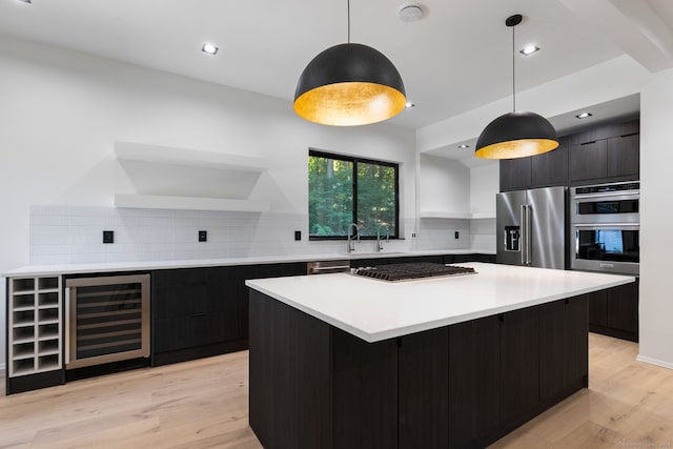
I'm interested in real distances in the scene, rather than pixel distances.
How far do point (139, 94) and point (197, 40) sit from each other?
0.90 metres

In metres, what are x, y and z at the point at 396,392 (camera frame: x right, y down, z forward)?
(0.25, 0.70, 1.44)

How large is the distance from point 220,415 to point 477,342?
1598mm

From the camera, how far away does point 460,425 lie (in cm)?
165

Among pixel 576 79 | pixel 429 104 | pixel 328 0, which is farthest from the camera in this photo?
pixel 429 104

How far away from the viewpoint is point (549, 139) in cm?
217

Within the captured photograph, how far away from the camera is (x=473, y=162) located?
5.81 meters

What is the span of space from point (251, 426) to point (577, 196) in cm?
398

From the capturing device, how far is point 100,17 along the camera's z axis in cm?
260

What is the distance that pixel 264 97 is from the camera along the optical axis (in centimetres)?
407

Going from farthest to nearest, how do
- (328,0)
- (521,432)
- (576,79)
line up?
(576,79) → (328,0) → (521,432)

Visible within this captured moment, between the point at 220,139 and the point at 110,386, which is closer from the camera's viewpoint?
the point at 110,386

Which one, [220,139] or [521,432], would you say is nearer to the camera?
[521,432]

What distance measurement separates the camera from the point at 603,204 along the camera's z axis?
12.0ft

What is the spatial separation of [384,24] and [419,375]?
251 cm

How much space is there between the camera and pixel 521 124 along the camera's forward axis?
7.10 ft

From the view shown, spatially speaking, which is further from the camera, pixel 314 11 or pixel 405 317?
pixel 314 11

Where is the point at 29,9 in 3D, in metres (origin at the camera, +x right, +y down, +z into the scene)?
(-2.23, -1.56, 2.53)

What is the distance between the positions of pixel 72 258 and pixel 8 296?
655 millimetres

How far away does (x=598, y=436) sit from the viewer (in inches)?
74.9

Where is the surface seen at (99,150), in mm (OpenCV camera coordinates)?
(-2173, -675, 3186)

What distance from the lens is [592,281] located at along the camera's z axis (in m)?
2.09

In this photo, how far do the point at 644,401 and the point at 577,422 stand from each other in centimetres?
68
